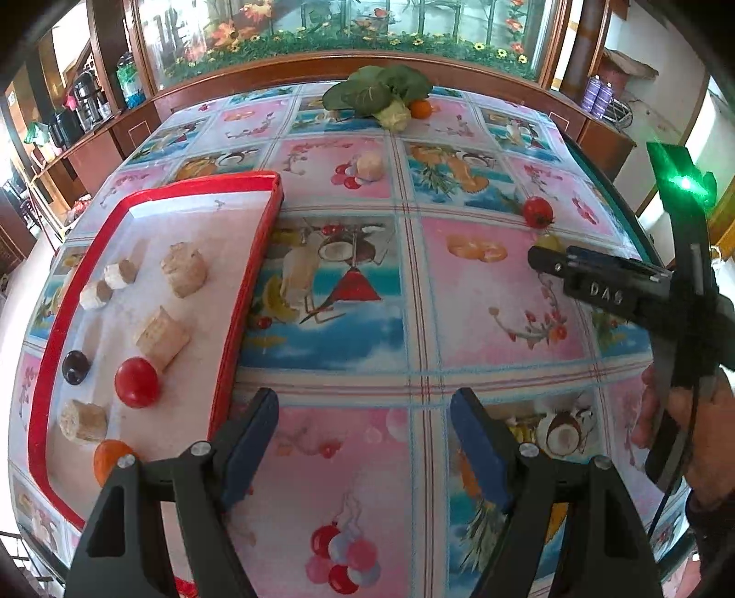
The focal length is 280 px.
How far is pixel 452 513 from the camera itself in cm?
11.9

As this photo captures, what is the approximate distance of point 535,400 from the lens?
15.0cm

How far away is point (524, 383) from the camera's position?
0.15 metres

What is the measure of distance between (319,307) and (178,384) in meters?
0.10

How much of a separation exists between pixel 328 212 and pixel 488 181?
17.5cm

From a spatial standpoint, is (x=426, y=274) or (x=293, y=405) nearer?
(x=293, y=405)

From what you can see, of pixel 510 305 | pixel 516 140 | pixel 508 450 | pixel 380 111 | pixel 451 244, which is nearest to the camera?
pixel 508 450

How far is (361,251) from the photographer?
0.650 feet

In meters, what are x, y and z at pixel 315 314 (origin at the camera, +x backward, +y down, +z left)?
(-0.174, -0.001, 0.030)

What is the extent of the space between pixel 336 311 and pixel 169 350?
4.37 inches

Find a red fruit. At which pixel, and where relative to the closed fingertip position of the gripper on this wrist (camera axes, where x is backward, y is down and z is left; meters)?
(137, 383), offset (0.009, 0.004, 0.132)

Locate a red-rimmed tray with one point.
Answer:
[239, 295]

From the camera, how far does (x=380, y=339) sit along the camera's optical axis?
0.17 m

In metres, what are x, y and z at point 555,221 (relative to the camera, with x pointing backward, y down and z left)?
(-0.232, -0.099, -0.200)

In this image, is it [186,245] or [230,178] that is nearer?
[186,245]

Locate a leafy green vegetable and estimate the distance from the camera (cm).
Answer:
(377, 92), 26.1 cm

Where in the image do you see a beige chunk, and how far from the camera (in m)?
[370,166], 0.228 m

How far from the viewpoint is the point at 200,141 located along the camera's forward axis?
0.30 meters

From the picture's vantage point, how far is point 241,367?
156mm

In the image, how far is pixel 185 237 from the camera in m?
0.20

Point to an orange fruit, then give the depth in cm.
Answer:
[421, 109], 30.8 cm

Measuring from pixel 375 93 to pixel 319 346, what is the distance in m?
0.30
